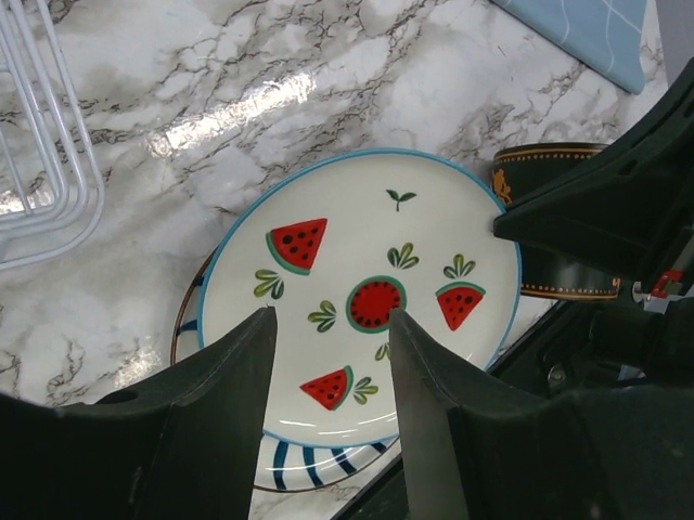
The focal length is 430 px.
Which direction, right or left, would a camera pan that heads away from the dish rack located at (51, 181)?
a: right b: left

a

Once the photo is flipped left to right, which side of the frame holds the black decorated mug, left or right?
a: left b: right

a

